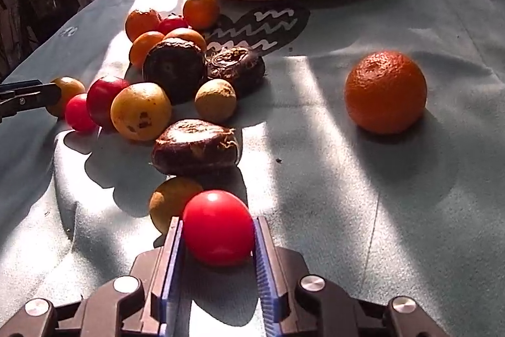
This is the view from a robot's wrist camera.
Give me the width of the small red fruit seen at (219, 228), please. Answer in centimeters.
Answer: 2.6 centimeters
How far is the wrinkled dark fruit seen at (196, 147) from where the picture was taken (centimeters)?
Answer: 13.8 centimeters
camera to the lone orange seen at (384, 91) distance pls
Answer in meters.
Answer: 0.126 meters
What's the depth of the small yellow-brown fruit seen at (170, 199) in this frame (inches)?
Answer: 5.2 inches
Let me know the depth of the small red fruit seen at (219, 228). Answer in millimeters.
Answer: 105 millimeters
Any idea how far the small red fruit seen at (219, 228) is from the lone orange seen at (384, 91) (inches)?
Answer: 3.8 inches
